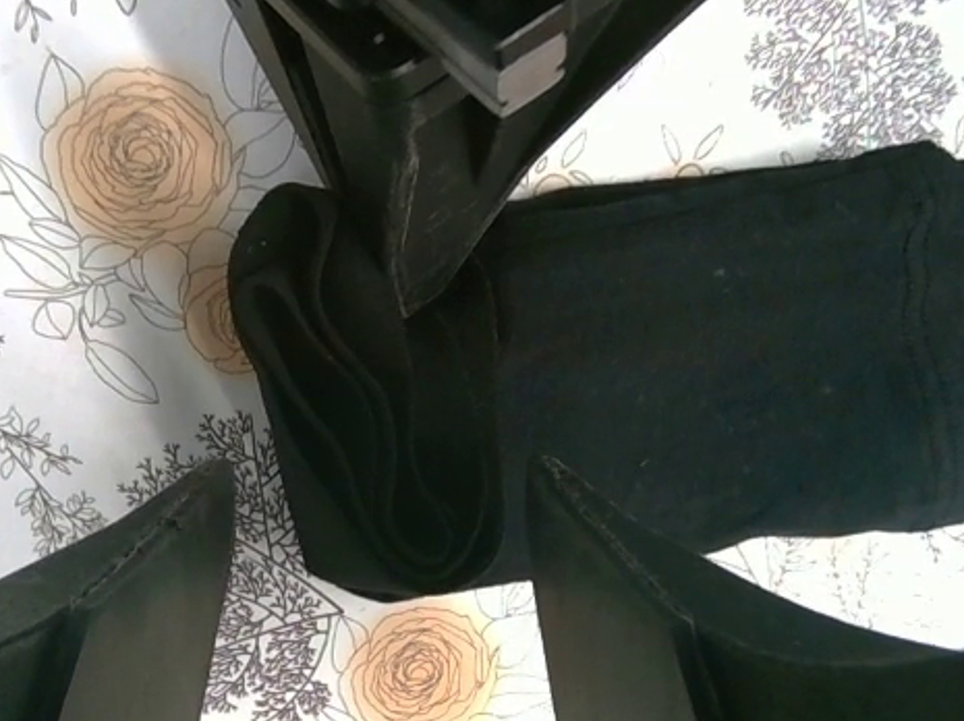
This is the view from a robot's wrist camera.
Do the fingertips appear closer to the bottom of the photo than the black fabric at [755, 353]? Yes.
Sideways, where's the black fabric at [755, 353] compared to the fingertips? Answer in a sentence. To line the gripper up with the black fabric at [755, 353], it needs to move 9.6 cm to the right.
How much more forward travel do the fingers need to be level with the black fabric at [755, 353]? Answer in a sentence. Ignoring sideways offset, the black fabric at [755, 353] is ahead of the fingertips along the gripper's axis by 5.7 cm.
